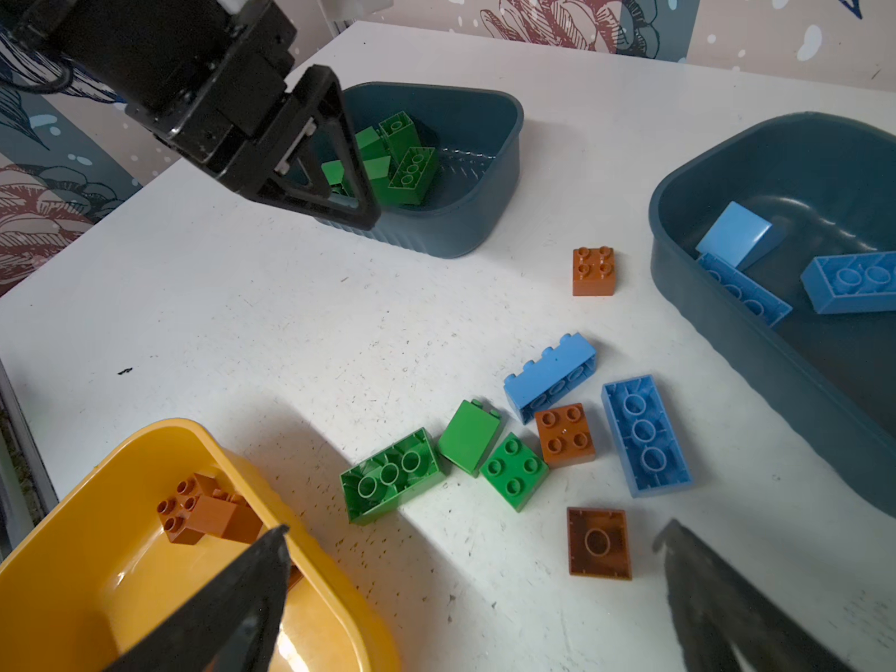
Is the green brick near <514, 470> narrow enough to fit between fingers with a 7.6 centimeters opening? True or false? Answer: True.
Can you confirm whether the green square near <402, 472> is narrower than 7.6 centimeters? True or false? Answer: True.
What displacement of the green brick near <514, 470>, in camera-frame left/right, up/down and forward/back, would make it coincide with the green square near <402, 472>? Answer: Left: 7.4 centimeters, down: 0.8 centimeters, forward: 1.8 centimeters.
